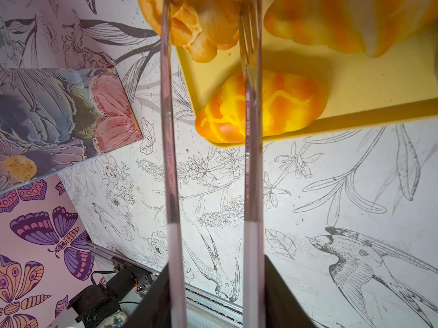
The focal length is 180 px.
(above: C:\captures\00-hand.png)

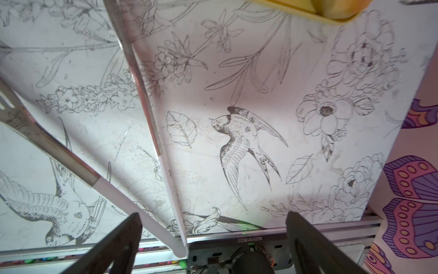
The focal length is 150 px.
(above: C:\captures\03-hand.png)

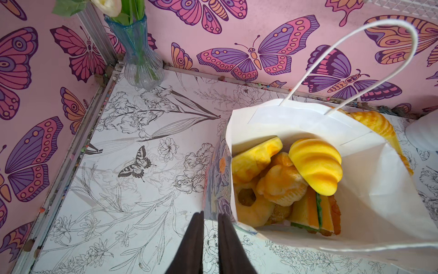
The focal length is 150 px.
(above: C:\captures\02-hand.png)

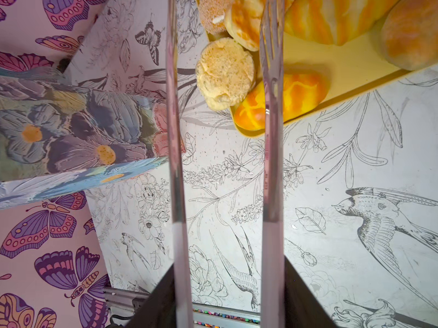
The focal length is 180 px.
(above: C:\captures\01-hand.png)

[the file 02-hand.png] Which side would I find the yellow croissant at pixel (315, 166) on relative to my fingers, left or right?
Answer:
right
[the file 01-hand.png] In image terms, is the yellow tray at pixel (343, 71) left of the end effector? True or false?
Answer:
false
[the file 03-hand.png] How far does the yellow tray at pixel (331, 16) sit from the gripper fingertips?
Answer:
0.223 metres
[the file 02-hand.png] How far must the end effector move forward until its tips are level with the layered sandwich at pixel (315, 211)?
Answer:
0.091 metres
